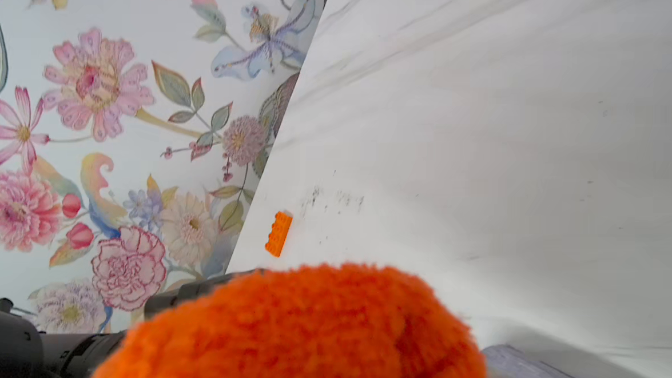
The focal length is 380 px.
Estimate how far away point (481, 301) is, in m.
0.35
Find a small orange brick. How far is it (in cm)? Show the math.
Location: (283, 220)
Endpoints: (272, 253), (285, 213)
Apparent size = √((285 - 272)² + (253 - 213)²) = 42 px
Physical size ≈ 6.6 cm
Distance = focal length × physical size / apparent size = 380 × 6.6 / 42 = 59.7 cm
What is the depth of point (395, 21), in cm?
52.1
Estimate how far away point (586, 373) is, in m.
0.28
